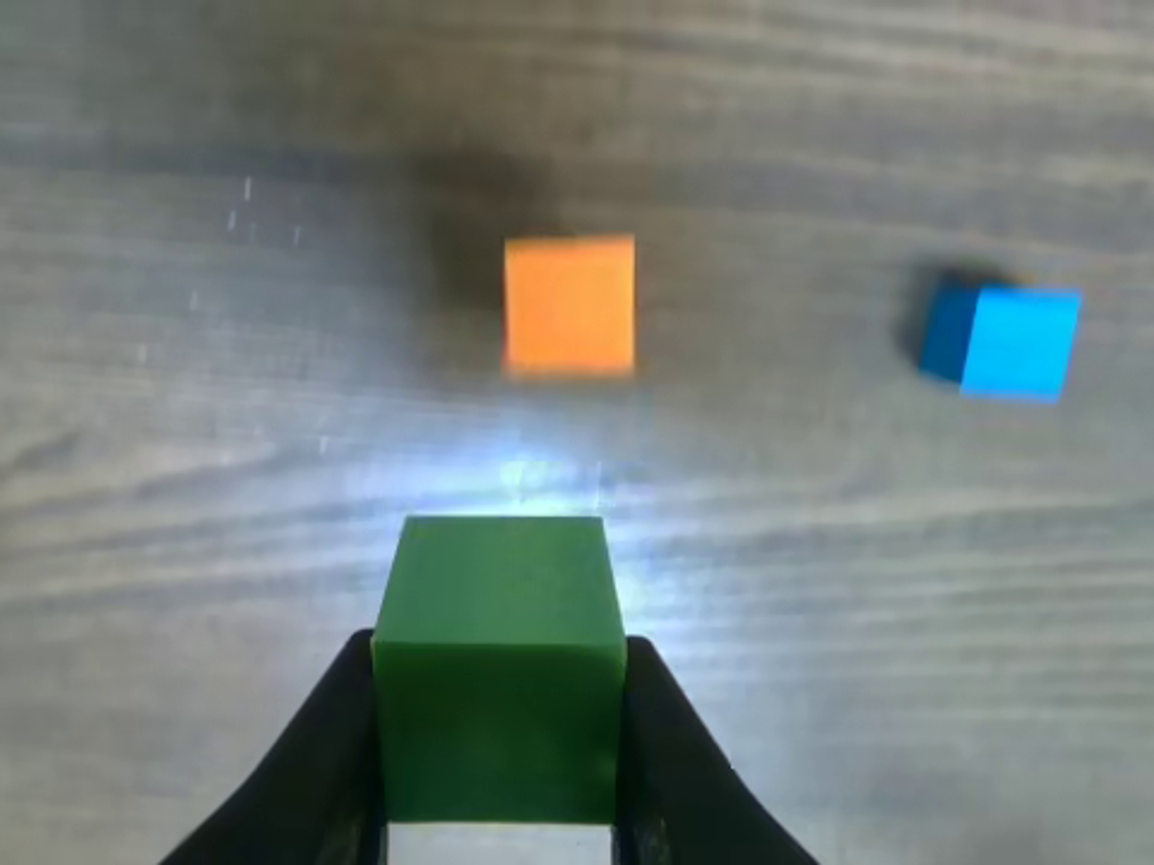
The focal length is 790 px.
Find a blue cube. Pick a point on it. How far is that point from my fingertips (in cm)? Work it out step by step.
Where the fingertips would meet: at (498, 682), depth ≈ 9.9 cm
Blue cube: at (998, 327), depth ≈ 20.5 cm
Forward = object depth − fingertip depth = 20.5 − 9.9 = 10.6 cm
Right of the fingertips ≈ 13.1 cm
Down from the fingertips ≈ -6.0 cm
Distance = √(forward² + right² + down²) = √(10.6² + 13.1² + (-6.0)²) = 17.9 cm
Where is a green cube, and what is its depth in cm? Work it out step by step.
Position in the image: (496, 640)
Edge pixels: (373, 670), (623, 670)
Size in the image = 623 − 373 = 250 px
True size ≈ 2.6 cm
Distance from the camera = focal length × true size ÷ size in the image = 790 × 2.6 ÷ 250 = 8.2 cm
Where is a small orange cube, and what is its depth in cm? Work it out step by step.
Position in the image: (566, 272)
Edge pixels: (569, 239), (569, 373)
Size in the image = 373 − 239 = 134 px
True size ≈ 3.1 cm
Distance from the camera = focal length × true size ÷ size in the image = 790 × 3.1 ÷ 134 = 18.3 cm
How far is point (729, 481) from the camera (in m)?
0.245
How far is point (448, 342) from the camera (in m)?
0.242
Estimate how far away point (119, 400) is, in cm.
25.3
